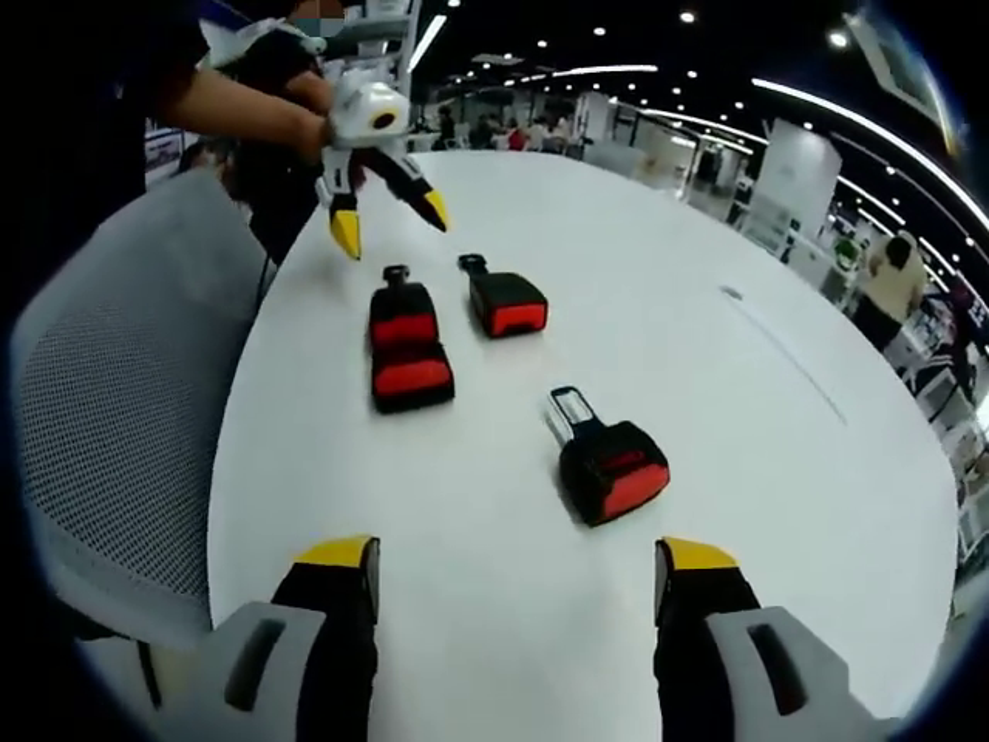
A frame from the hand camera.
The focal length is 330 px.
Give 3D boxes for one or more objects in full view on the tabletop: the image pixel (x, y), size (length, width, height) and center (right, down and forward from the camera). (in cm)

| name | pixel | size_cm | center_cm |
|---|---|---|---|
| black red seatbelt buckle | [608, 472] | [9.7, 4.9, 2.9] | [5.3, 4.0, 17.9] |

